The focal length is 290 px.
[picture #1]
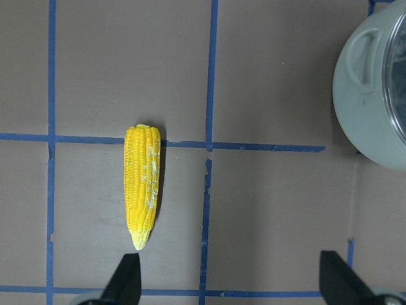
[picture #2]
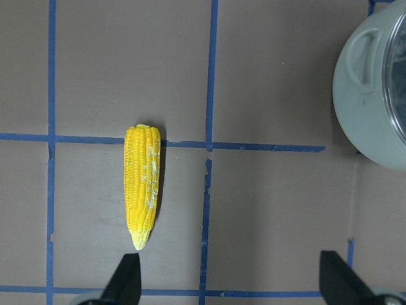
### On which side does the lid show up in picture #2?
Right

